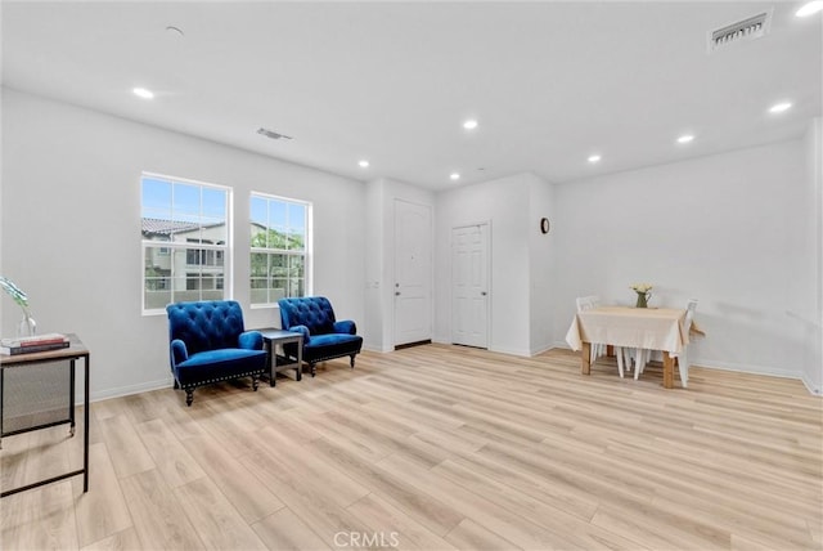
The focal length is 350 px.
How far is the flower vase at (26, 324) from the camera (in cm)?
214.6
